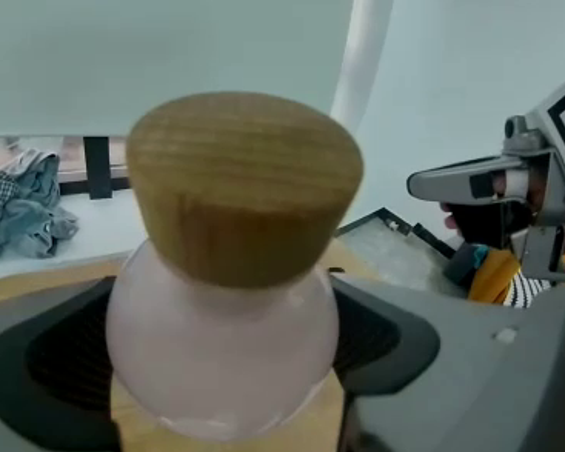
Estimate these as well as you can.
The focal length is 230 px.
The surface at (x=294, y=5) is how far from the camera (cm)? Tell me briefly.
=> Close to 55.0 centimetres.
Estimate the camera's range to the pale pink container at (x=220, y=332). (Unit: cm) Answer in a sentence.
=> It's roughly 7.4 centimetres from the lens.
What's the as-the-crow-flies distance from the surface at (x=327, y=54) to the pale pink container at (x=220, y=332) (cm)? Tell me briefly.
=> Approximately 96.8 centimetres.
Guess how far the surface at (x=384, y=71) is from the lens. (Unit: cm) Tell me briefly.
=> About 81.6 centimetres.
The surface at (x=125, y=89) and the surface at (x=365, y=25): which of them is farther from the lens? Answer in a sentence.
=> The surface at (x=365, y=25) lies farther out.
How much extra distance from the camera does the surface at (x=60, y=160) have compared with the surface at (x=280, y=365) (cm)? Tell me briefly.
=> By about 45.4 centimetres.
